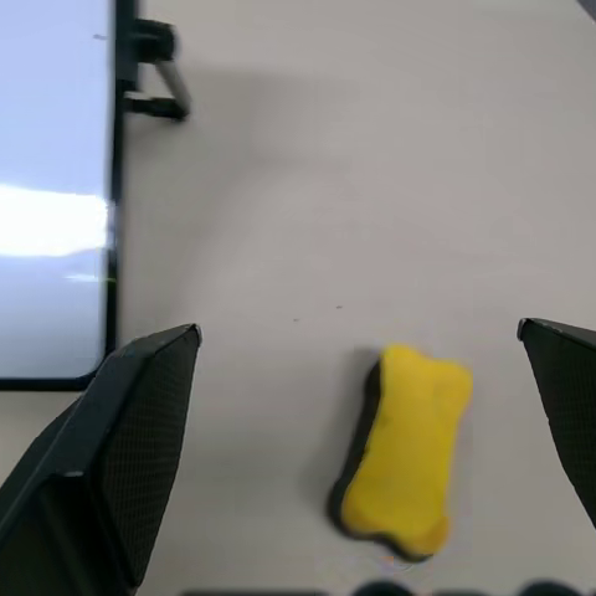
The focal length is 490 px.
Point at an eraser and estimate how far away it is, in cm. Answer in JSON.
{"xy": [404, 448], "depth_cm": 17.7}
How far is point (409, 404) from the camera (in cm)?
18.7
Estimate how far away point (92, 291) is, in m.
0.19
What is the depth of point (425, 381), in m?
0.20
